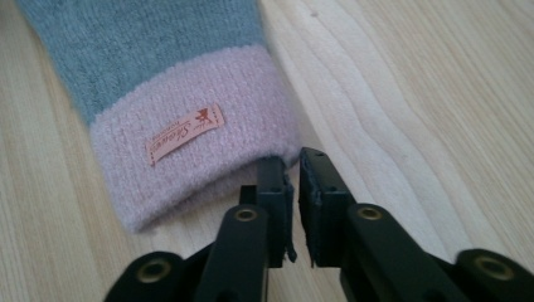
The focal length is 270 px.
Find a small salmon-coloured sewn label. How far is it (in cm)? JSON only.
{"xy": [204, 120], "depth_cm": 12.1}
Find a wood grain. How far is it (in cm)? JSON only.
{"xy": [408, 72], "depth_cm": 14.5}
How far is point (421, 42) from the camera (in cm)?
14.8
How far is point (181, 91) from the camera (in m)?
0.13
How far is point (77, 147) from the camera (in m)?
0.14
